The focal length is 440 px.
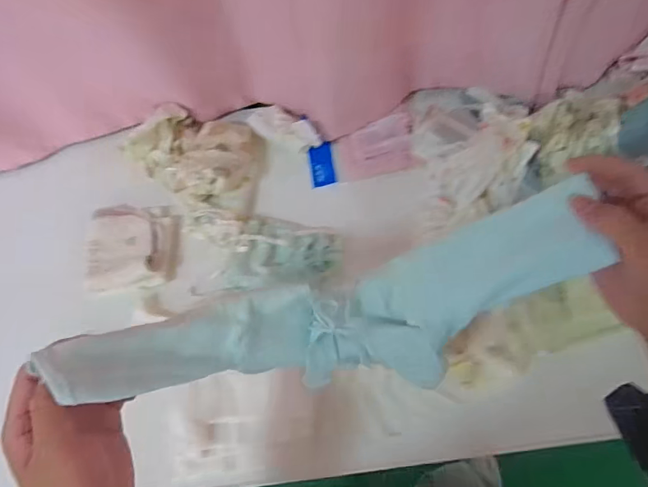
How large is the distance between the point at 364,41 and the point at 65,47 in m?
0.452

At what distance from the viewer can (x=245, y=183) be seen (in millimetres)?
696

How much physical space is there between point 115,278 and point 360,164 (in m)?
0.421

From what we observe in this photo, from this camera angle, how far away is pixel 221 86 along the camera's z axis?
2.455 feet

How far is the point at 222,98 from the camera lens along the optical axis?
2.497 ft

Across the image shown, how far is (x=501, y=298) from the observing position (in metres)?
0.389

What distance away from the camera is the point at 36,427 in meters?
0.297

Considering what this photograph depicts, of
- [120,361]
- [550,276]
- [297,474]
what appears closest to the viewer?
[120,361]

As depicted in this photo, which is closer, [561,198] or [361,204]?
[561,198]

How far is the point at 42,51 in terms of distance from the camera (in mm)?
650

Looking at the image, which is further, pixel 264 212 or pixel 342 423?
pixel 264 212

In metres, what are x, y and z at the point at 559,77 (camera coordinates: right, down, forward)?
(0.372, -0.262, 0.694)

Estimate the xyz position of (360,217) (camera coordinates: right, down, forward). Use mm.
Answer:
(62, -43, 742)

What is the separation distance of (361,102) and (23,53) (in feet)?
1.673

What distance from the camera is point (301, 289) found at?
0.392 meters

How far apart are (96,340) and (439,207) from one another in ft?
1.581

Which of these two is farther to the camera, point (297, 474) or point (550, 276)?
point (297, 474)

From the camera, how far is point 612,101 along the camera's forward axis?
717 mm

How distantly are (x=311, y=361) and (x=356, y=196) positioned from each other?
37.4cm

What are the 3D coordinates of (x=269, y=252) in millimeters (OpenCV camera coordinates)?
(-81, 14, 648)

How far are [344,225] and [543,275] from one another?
0.409 metres

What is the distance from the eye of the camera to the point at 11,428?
0.998ft

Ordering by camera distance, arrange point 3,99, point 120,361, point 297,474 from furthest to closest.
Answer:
point 3,99, point 297,474, point 120,361
